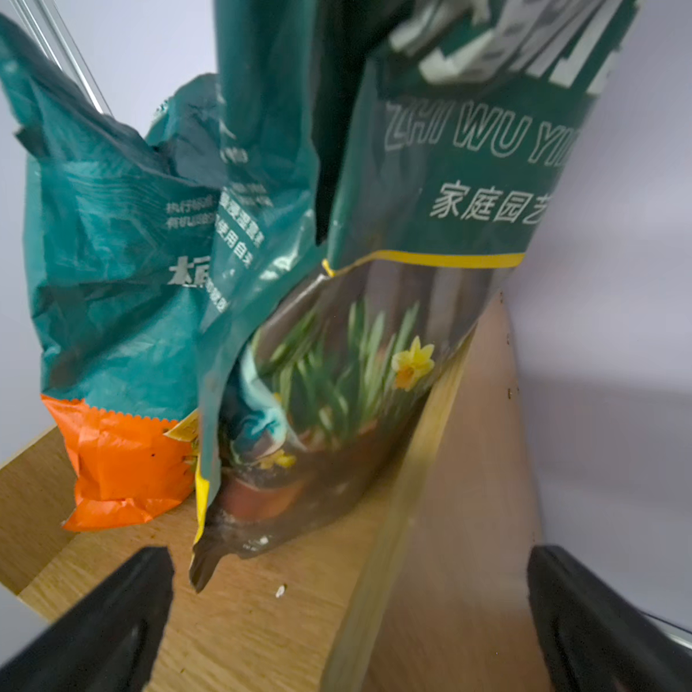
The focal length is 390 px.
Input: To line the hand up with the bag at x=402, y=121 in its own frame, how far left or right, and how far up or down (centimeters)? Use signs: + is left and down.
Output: -1.1, -9.1
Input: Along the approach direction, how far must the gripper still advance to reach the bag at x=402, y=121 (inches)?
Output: 1.4
